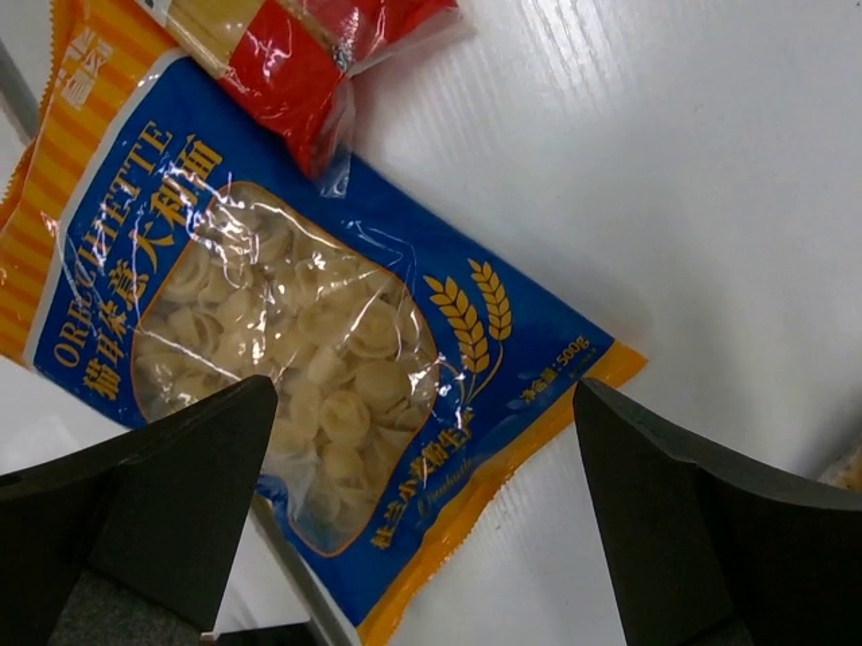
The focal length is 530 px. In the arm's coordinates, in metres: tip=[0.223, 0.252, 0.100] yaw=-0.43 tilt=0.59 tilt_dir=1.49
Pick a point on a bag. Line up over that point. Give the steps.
Bag: at (310, 349)
Where the gripper would land: (463, 321)
Gap right in the picture ≈ -0.060 m
Gap up in the picture ≈ -0.013 m
Picture right, in the arm's axes = (cos(yaw), sin(yaw)) = (cos(-0.43), sin(-0.43)) = (0.909, -0.417)
Picture up, in the arm's axes = (-sin(yaw), cos(yaw)) = (0.417, 0.909)
Move = gap right · picture right + gap up · picture up = -0.060 · (0.909, -0.417) + (-0.013) · (0.417, 0.909) = (-0.060, 0.013) m
Target = tip + move = (0.223, 0.252) + (-0.060, 0.013) = (0.163, 0.265) m
Length of the move = √((-0.060)² + 0.013²) = 0.061 m
Already lined up (within 0.02 m)? 0.061 ≥ 0.02, so no
